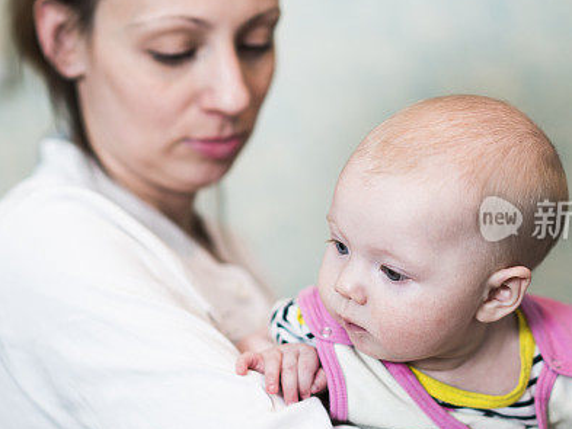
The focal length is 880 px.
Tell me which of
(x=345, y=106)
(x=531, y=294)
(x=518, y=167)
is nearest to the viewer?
(x=518, y=167)

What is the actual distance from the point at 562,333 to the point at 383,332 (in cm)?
13

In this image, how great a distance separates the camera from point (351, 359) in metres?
0.50

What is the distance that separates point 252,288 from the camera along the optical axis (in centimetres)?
69

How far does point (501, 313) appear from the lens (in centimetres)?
47

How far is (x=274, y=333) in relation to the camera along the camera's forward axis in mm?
554

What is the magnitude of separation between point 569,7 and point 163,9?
0.34 m

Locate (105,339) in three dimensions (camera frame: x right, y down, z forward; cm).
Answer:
(-11, 8, 54)

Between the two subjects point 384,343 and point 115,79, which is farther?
point 115,79

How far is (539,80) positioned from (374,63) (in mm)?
123

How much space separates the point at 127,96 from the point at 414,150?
0.24 m

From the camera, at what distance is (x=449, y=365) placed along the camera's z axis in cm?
50

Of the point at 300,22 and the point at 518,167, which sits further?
the point at 300,22

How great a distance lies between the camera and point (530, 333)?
0.52 metres

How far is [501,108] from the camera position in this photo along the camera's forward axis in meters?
0.46

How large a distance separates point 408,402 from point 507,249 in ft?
0.36

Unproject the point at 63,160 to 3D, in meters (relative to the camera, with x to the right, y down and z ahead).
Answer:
(-0.17, -0.04, 0.66)

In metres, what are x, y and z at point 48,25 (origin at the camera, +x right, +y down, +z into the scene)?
(-0.17, -0.14, 0.63)

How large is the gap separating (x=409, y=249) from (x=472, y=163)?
0.17 ft

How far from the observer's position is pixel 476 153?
436 mm

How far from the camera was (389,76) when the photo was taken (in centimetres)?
66

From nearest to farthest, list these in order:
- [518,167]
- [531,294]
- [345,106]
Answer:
[518,167]
[531,294]
[345,106]

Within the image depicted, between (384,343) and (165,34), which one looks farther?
(165,34)
